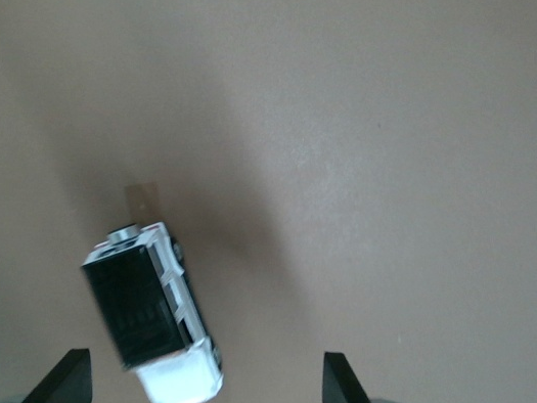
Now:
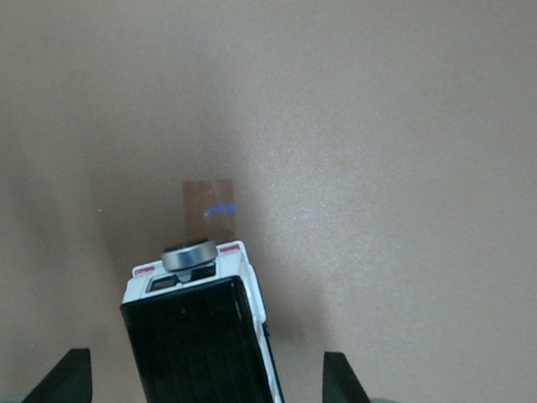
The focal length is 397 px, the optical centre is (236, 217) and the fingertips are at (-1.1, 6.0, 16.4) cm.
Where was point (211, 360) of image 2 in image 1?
[134, 293]
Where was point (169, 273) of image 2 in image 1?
[112, 246]
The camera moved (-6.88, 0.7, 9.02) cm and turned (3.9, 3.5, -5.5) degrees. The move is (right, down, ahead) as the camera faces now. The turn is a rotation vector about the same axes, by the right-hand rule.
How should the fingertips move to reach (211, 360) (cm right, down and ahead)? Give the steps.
In image 1: (134, 293)
Lens distortion: small
Corrected for the turn = (134, 293) rotated by (-3.9, -3.5, 5.5) degrees = (98, 311)
Disparity in x = 98 - 211 = -113 px
Pixels from centre = 98 - 236 = -138 px
Depth = (focal length × move right - pixels from centre × move ahead) / disparity = (397 × (-6.88) - (-138) × 9.02) / (-113) = (-2731.36 - (-1244.76)) / (-113) = -1486.6 / (-113) = 13.2 cm
Right of the camera = (x - centre x) × depth / focal length = (211 - 236) × 13.2 / 397 = -0.8 cm
Down from the camera = (y - centre y) × depth / focal length = (360 - 217) × 13.2 / 397 = 4.8 cm
From the fingertips = (right, down, depth) - fingertips = (-0.8, 4.8, 13.2) - (-1.1, 6.0, 16.4) = (0.3, -1.2, -3.2) cm
Would the fingertips close on that exact spot? maybe
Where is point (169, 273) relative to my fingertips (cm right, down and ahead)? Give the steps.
In image 1: (112, 246)
Lens distortion: small
Corrected for the turn = (112, 246) rotated by (-3.9, -3.5, 5.5) degrees = (80, 261)
Disparity in x = 80 - 169 = -89 px
Pixels from centre = 80 - 236 = -156 px
Depth = (focal length × move right - pixels from centre × move ahead) / disparity = (397 × (-6.88) - (-156) × 9.02) / (-89) = (-2731.36 - (-1407.12)) / (-89) = -1324.24 / (-89) = 14.9 cm
Right of the camera = (x - centre x) × depth / focal length = (169 - 236) × 14.9 / 397 = -2.5 cm
Down from the camera = (y - centre y) × depth / focal length = (273 - 217) × 14.9 / 397 = 2.1 cm
From the fingertips = (right, down, depth) - fingertips = (-2.5, 2.1, 14.9) - (-1.1, 6.0, 16.4) = (-1.4, -3.9, -1.5) cm
Would the fingertips close on that exact spot? no
